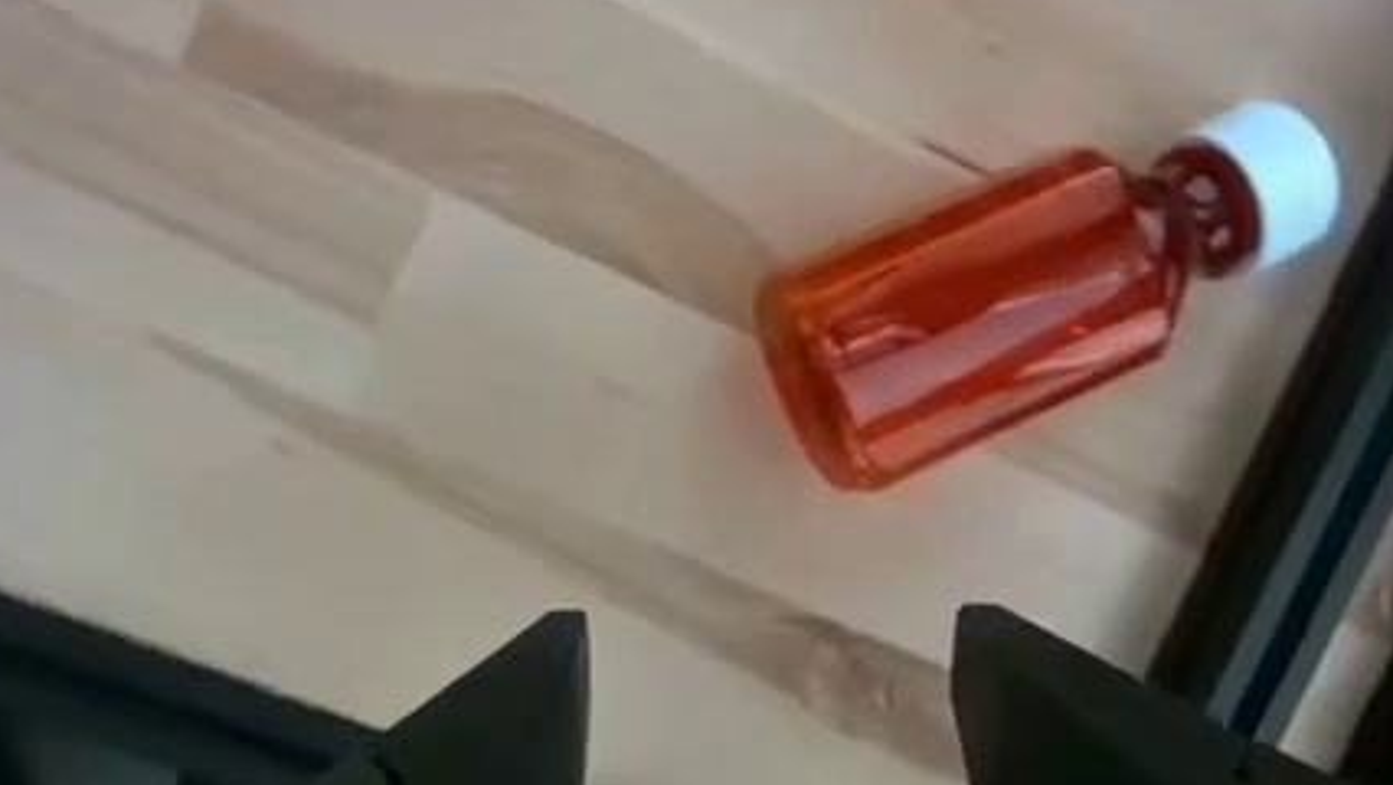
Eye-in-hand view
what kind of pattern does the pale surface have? wood grain in planks
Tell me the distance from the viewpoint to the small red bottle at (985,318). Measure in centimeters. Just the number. 19.1
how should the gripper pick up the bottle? close the fingers across the middle of its body, gripping just firmly enough that it doesn't slip or get squashed.
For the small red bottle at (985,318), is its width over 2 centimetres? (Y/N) Y
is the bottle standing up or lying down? lying on its side
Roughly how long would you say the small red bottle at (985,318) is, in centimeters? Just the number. 11.2
